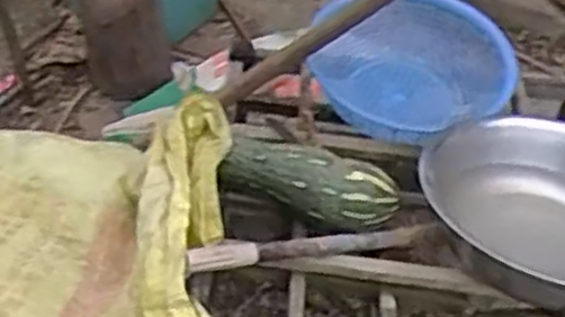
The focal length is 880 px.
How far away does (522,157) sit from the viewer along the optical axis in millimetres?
1311

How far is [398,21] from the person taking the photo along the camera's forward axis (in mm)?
1539

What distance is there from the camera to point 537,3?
2275 millimetres

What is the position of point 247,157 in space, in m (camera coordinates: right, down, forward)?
(-0.050, -0.001, 1.234)

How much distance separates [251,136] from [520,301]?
461 millimetres

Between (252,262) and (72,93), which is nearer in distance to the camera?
(252,262)

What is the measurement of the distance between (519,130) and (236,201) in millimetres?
427

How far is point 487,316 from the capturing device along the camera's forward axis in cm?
122.9

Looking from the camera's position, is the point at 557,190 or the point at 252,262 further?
the point at 557,190

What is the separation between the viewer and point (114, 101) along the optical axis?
2.04 metres

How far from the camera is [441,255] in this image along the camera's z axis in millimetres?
1247

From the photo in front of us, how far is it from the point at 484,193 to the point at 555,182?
0.339ft

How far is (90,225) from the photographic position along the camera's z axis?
4.367 ft

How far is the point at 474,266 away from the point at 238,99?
18.74 inches

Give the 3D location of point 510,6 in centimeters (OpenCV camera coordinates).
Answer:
(57.7, -38.6, 227.9)

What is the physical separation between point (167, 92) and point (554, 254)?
978 mm

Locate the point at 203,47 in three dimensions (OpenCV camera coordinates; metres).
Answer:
(-0.199, -0.276, 2.189)

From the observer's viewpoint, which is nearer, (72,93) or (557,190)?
(557,190)

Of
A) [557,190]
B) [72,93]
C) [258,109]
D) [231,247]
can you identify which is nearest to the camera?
[231,247]

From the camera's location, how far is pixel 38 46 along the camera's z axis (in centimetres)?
215.7

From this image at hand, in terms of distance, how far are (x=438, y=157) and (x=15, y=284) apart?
654 millimetres

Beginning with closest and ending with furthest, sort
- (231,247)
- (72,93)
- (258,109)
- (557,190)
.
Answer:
(231,247)
(557,190)
(258,109)
(72,93)

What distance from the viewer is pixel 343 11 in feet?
4.29
